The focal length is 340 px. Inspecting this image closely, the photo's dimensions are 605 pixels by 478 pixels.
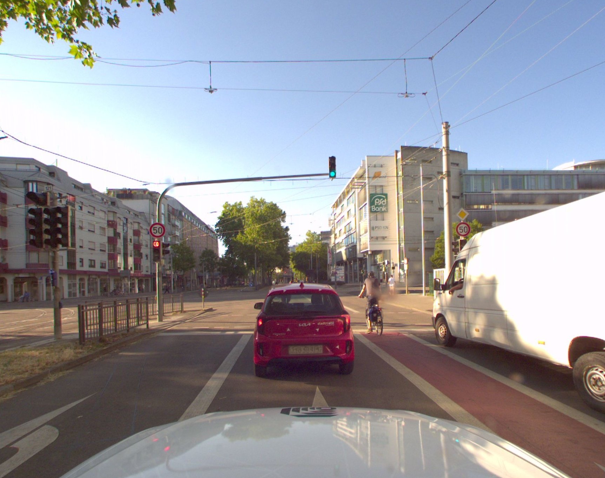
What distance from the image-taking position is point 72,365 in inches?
239

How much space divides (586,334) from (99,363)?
7.78 m

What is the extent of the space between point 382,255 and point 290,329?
64.1 meters

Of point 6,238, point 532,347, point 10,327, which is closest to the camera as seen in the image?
point 532,347

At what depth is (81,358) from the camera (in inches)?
251

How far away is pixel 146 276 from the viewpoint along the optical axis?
72.0 metres

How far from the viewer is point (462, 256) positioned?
7.14 m

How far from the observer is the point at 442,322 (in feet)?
25.6

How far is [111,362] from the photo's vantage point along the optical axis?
6.43 meters

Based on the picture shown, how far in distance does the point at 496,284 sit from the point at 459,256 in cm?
158

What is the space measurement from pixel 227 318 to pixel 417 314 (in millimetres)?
8229

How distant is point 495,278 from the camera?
5803 mm

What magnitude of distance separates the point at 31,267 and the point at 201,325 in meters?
40.7

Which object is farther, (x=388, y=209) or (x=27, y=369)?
(x=388, y=209)

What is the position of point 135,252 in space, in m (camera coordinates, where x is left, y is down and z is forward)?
(34.55, 2.96, 71.39)

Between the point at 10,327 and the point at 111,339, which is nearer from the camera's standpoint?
the point at 111,339

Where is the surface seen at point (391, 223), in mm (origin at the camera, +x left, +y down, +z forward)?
(-17600, -2892, 67539)

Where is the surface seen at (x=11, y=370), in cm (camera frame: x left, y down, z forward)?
(459, 206, 522)

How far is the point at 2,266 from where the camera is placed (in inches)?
1570

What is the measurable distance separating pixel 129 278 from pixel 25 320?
4297 centimetres

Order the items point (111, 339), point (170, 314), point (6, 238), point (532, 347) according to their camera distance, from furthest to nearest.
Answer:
point (6, 238)
point (170, 314)
point (111, 339)
point (532, 347)

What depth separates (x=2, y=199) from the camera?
41.1 meters

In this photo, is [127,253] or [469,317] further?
[127,253]
